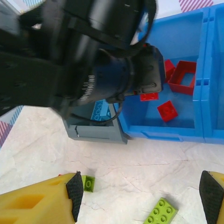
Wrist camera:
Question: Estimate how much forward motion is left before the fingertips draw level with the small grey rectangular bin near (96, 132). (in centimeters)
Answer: Ignoring sideways offset, the small grey rectangular bin near (96, 132) is ahead of the fingertips along the gripper's axis by 26.2 cm.

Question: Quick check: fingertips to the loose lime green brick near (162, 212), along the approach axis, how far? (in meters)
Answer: Along the tool axis, the loose lime green brick near (162, 212) sits beyond the tool tip by 0.128 m.

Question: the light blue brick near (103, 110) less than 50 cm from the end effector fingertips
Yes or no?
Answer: yes

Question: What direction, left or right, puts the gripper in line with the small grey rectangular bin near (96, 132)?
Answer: To bring the tool in line with the small grey rectangular bin near (96, 132), nudge it left.

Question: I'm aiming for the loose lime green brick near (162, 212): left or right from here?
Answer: Aligning the TCP with the loose lime green brick near (162, 212) requires a shift to the right.

